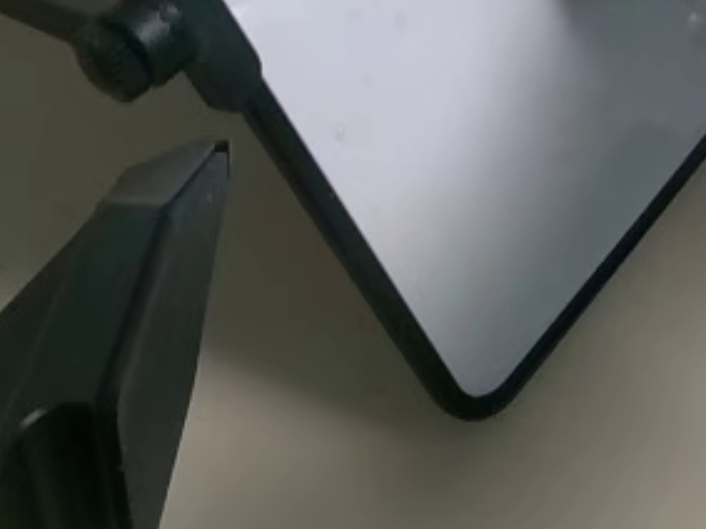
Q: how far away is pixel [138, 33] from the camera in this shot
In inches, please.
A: About 5.1 in from the camera.
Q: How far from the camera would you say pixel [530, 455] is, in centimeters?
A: Around 20.2 cm.
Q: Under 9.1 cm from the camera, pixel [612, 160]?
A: no
